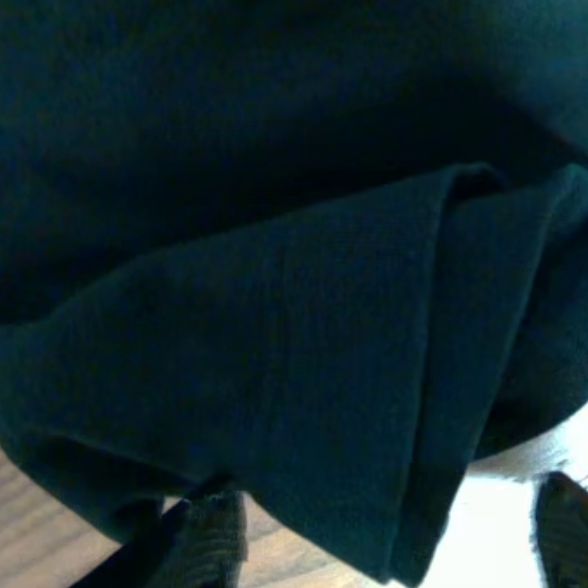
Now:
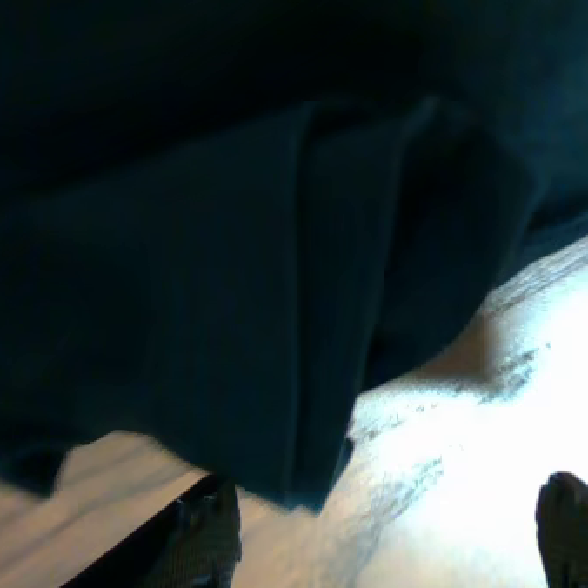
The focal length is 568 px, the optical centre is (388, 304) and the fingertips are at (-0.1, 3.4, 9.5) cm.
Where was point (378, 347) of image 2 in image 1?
[499, 408]
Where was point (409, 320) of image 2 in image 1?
[534, 382]
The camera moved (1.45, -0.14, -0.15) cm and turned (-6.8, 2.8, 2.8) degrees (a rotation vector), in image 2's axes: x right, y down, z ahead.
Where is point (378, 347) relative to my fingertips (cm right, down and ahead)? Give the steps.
Match in image 1: (499, 408)
Lens distortion: small
Corrected for the turn = (499, 408) rotated by (6.8, -2.8, -2.8) degrees = (472, 334)
Parallax in x = 472 − 378 = 94 px
Pixels from centre = 472 − 388 = 84 px
Depth = (focal length × move right − pixels from centre × move ahead) ÷ parallax = (568 × 1.45 − 84 × (-0.15)) ÷ 94 = (823.6 − (-12.6)) ÷ 94 = 836.2 ÷ 94 = 8.9 cm
Right of the camera = (x − centre x) × depth ÷ focal length = (378 − 388) × 8.9 ÷ 568 = -0.2 cm
Down from the camera = (y − centre y) × depth ÷ focal length = (347 − 304) × 8.9 ÷ 568 = 0.7 cm
From the fingertips = (right, down, depth) − fingertips = (-0.2, 0.7, 8.9) − (-0.1, 3.4, 9.5) = (-0.1, -2.7, -0.6) cm
Between the fingers? no
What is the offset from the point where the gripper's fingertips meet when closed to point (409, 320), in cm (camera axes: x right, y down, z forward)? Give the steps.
Match in image 1: (534, 382)
Lens distortion: small
Corrected for the turn = (534, 382) rotated by (6.8, -2.8, -2.8) degrees = (506, 307)
Parallax in x = 506 − 409 = 97 px
Pixels from centre = 506 − 388 = 118 px
Depth = (focal length × move right − pixels from centre × move ahead) ÷ parallax = (568 × 1.45 − 118 × (-0.15)) ÷ 97 = (823.6 − (-17.7)) ÷ 97 = 841.3 ÷ 97 = 8.7 cm
Right of the camera = (x − centre x) × depth ÷ focal length = (409 − 388) × 8.7 ÷ 568 = 0.3 cm
Down from the camera = (y − centre y) × depth ÷ focal length = (320 − 304) × 8.7 ÷ 568 = 0.2 cm
From the fingertips = (right, down, depth) − fingertips = (0.3, 0.2, 8.7) − (-0.1, 3.4, 9.5) = (0.4, -3.2, -0.8) cm
Between the fingers? no
